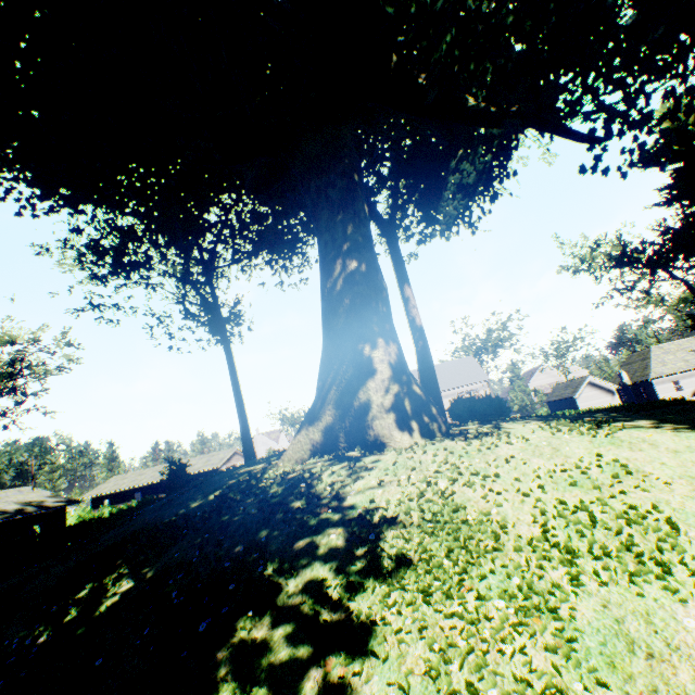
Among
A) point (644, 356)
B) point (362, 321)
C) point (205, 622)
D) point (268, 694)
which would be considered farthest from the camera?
point (644, 356)

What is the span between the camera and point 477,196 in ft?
46.9

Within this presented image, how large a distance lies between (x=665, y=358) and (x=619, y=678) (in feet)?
208

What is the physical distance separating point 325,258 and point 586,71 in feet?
29.3

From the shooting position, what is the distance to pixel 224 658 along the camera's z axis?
3.89m

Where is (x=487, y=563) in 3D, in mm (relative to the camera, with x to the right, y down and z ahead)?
(1532, 2366, 3814)

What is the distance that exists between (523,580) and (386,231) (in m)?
14.7

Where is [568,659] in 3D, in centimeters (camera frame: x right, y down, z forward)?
(169, 239, 266)

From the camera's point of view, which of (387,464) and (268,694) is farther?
(387,464)

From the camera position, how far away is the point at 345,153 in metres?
10.5

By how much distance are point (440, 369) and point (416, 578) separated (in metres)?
48.0

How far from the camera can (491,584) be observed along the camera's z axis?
3.56 metres

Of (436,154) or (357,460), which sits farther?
(436,154)

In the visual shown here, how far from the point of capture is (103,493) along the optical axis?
161 ft

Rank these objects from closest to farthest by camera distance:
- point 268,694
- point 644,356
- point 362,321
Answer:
point 268,694 < point 362,321 < point 644,356

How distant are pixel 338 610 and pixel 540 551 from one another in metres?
2.35

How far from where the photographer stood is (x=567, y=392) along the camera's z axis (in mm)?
50625

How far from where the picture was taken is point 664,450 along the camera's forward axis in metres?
5.81

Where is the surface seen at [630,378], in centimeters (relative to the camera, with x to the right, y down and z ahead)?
(4190, 458, 5147)

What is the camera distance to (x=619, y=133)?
12.1 m

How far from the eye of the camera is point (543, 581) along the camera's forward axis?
136 inches

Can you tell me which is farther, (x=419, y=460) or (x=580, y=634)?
(x=419, y=460)

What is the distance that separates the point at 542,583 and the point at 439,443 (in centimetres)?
458
